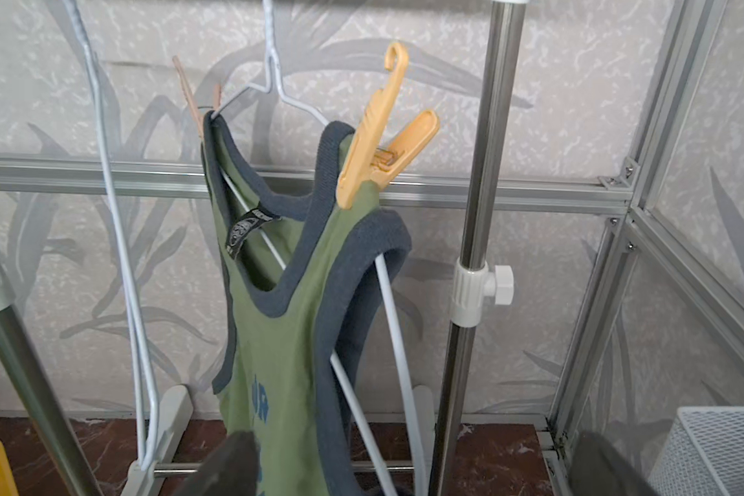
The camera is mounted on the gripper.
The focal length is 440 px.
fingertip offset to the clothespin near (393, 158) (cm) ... left 1 / up 2 / forward 12
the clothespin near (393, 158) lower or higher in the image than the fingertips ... higher
